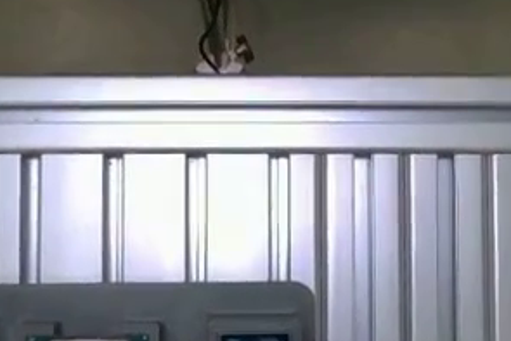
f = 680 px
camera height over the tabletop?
32.2 centimetres.
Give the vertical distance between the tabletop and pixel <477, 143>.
0.0 centimetres.
